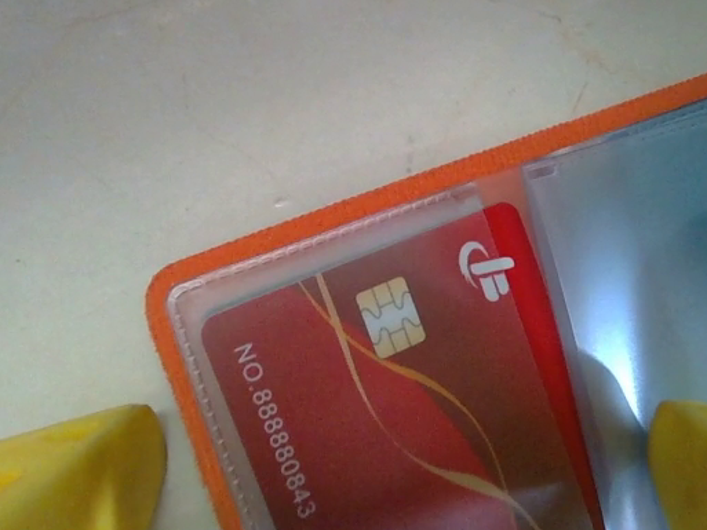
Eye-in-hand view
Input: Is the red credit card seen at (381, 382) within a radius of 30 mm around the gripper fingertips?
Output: yep
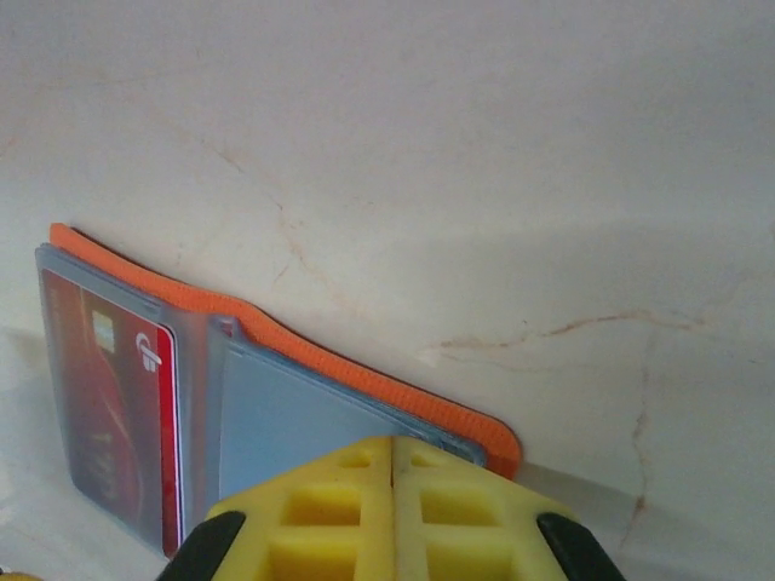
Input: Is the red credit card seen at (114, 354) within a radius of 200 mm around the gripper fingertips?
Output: yep
